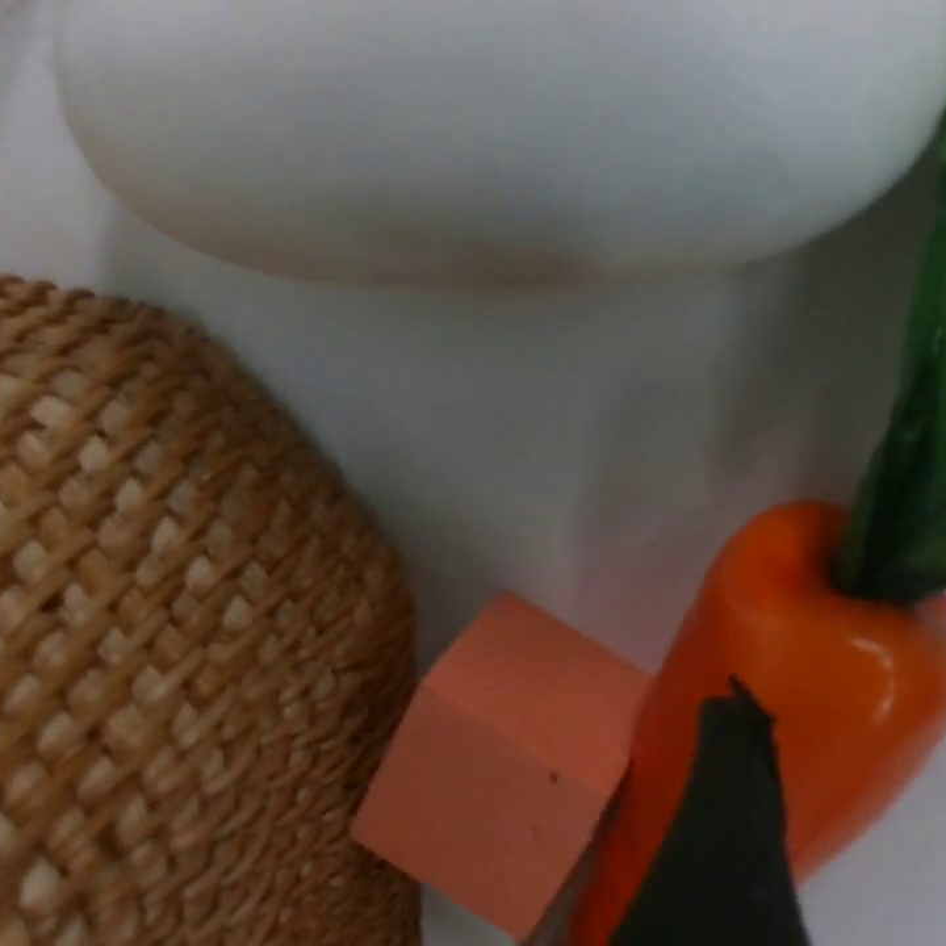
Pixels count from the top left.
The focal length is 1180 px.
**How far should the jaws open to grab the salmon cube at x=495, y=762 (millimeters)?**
About 32mm

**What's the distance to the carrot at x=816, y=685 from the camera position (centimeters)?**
About 15.2cm

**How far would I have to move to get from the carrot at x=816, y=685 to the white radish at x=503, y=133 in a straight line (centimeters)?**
About 7.9cm

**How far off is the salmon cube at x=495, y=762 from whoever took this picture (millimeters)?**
About 173mm

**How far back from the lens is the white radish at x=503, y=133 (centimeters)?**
About 14.1cm

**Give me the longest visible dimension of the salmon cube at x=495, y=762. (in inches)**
About 1.8in

